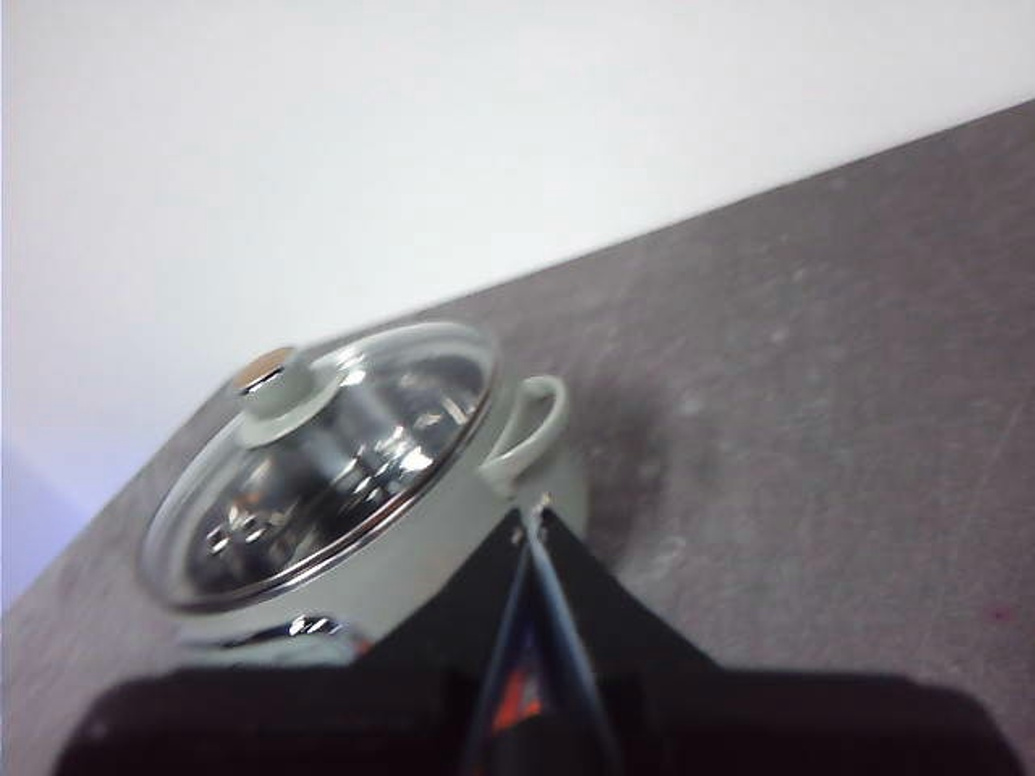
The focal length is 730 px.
Which way should the lid slide to get closer to the centre of the photo, right or left? Answer: Right.
If the frame stays fixed, which way must the picture move to put the lid in the centre, left or right? Answer: Right.
